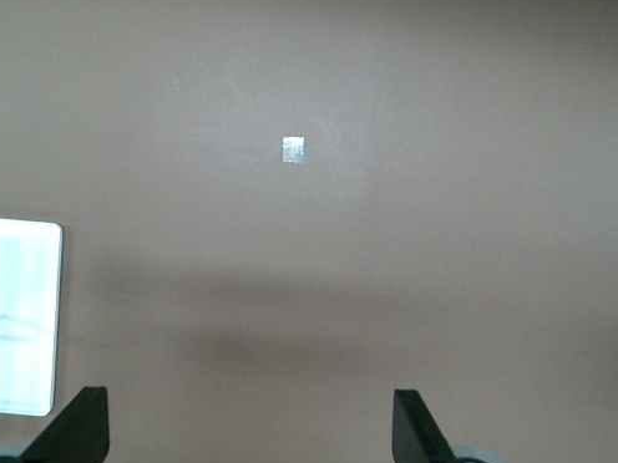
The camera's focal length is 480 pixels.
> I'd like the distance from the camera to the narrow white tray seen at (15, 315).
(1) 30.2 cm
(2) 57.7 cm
2
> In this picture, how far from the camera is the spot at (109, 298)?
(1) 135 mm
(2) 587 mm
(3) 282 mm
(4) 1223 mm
2
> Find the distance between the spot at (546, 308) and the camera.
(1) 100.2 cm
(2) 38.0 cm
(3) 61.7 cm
3
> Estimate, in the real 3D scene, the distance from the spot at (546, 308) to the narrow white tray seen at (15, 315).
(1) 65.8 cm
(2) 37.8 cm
1
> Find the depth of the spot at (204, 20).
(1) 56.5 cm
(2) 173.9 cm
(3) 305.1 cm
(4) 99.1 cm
1
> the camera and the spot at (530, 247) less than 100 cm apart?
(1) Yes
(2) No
1
